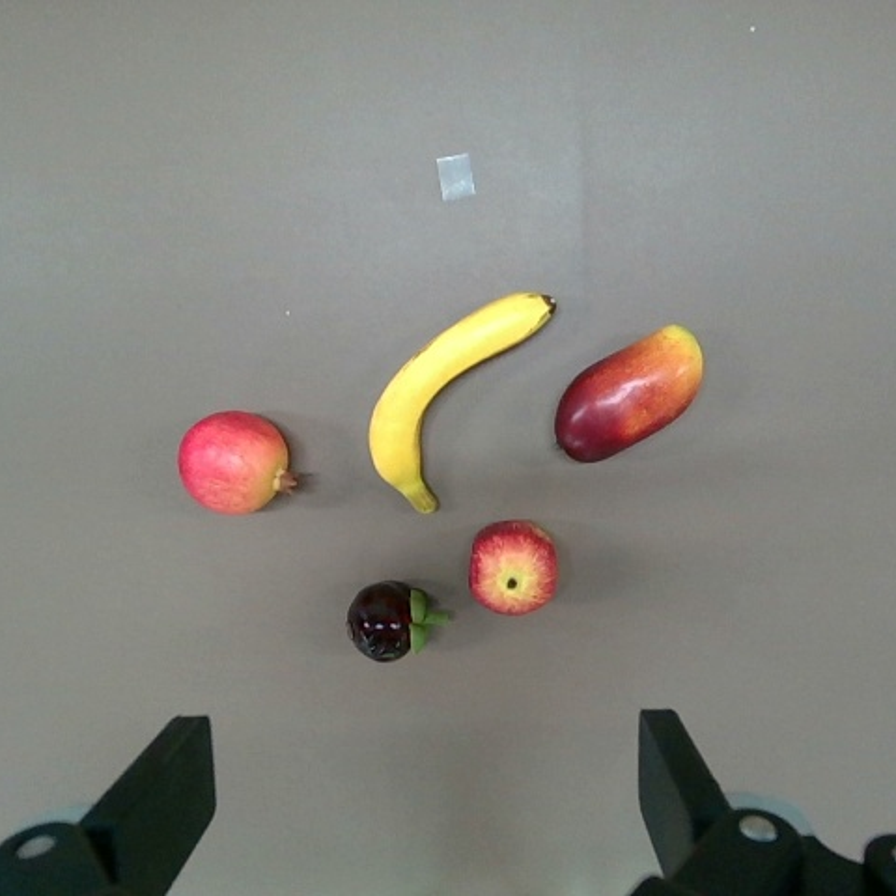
Prompt: Is the apple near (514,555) too wide to fit between gripper fingers that open to 40 millimeters? Yes or no?
Response: Yes.

Prompt: Toward the banana in the image: is the apple moved up or down?
Response: Up.

